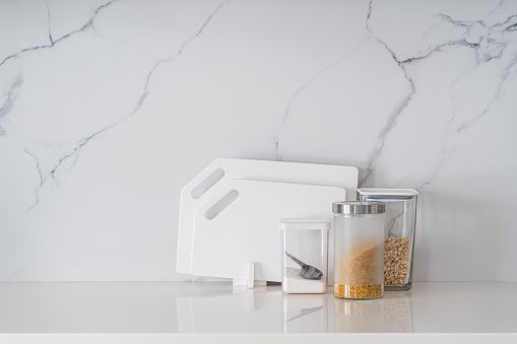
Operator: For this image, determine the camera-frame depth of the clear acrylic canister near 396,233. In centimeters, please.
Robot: Roughly 189.3 centimeters from the viewpoint.
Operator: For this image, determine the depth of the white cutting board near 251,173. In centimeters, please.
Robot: Roughly 193.4 centimeters from the viewpoint.
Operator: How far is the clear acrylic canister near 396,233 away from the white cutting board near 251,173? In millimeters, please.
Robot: It's about 314 millimeters.
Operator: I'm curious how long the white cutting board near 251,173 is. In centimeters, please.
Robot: Somewhere around 36.7 centimeters.
